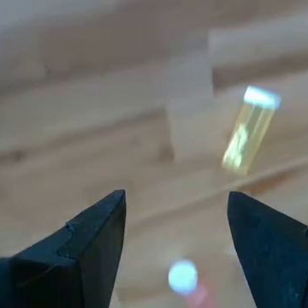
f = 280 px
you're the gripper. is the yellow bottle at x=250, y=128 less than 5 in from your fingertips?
no

